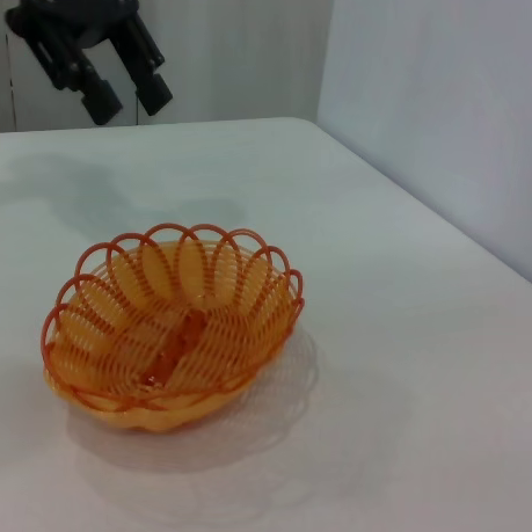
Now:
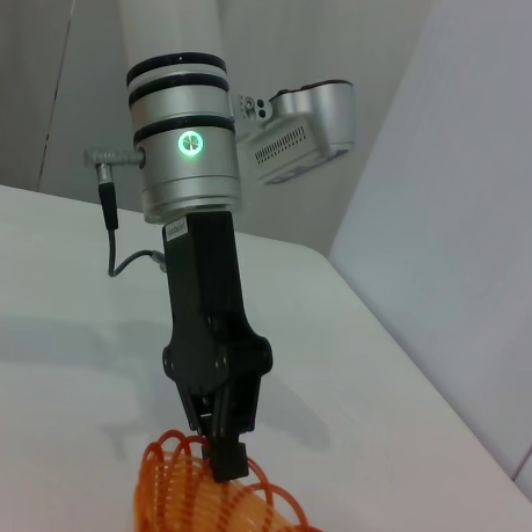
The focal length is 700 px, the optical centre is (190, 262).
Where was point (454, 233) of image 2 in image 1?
[445, 60]
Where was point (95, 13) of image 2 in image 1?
out of view
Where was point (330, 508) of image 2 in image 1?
[369, 379]
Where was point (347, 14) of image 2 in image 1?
out of view
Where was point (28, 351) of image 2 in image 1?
[20, 301]
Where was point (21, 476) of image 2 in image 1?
[36, 429]
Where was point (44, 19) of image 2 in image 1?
out of view
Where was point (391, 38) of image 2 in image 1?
out of view
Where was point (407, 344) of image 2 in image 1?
[420, 193]
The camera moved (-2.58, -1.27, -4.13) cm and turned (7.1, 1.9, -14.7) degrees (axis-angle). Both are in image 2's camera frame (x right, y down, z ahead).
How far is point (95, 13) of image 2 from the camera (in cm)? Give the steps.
In image 1: out of view, so can't triangulate
Depth by eye ≈ 155.8 cm
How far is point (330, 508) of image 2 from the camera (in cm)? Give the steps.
In image 1: (369, 379)
Lens distortion: small
Without the rotation = (369, 379) rotated by (-7.1, -1.9, 14.7) degrees = (303, 509)
Shift in x = 303 - 330 = -27 px
Pixels from centre = 303 - 190 = 113 px
Depth = (focal length · move right - pixels from centre · move ahead) / shift = (700 · (-2.58) - 113 · (-4.13)) / (-27) = (-1806 - (-466.69)) / (-27) = -1339.31 / (-27) = 49.6 cm
